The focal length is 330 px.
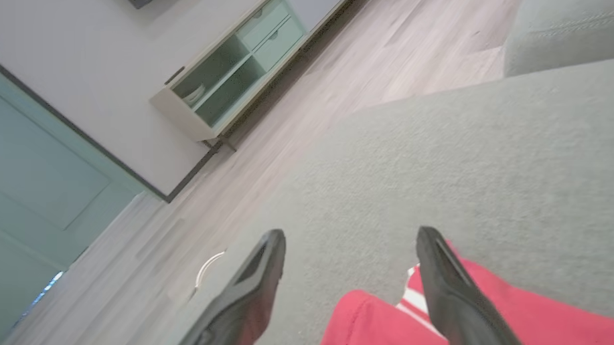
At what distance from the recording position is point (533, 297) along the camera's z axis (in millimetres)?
134

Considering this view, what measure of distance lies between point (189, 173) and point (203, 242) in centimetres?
98.4

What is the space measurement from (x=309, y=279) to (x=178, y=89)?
7.474 feet

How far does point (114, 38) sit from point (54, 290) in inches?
82.85

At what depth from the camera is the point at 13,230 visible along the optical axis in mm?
2620

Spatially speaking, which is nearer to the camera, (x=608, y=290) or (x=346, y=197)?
(x=608, y=290)

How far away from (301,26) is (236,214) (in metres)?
1.58

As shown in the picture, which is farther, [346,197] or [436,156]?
[346,197]

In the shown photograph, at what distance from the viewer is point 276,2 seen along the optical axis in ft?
8.06

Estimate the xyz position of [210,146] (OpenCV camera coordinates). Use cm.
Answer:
(-68.3, -18.1, 250.4)

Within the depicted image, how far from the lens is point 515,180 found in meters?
0.21

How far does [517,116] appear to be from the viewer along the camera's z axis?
0.26 meters

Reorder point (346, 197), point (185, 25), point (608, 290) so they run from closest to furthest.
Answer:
1. point (608, 290)
2. point (346, 197)
3. point (185, 25)

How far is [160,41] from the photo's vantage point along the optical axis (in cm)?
228.5

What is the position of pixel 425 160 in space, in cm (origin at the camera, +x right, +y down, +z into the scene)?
(10.8, -1.1, 29.4)

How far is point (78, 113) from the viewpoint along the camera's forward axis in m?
2.13

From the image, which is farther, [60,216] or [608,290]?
[60,216]

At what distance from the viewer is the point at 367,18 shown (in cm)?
247.8

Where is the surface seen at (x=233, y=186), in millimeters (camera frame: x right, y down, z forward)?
(-390, 78, 1831)

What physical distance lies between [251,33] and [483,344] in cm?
258.5

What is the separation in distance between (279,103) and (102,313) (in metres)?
1.61

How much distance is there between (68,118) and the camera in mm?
2091

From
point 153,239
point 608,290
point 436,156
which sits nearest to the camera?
point 608,290
